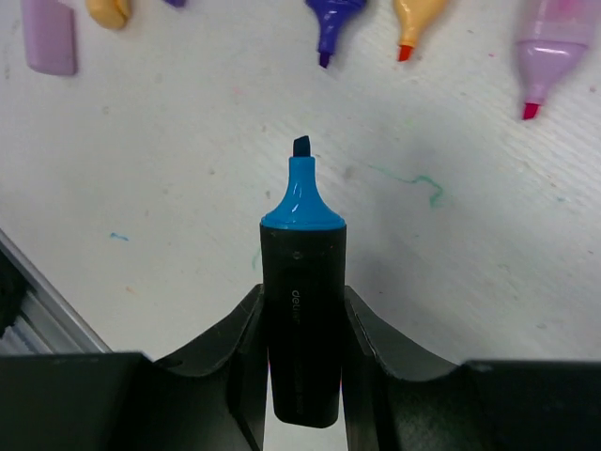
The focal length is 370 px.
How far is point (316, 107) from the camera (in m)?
0.174
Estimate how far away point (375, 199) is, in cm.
17.1
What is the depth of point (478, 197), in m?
0.154
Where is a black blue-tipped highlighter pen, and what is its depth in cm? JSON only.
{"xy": [303, 234], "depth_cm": 10.9}
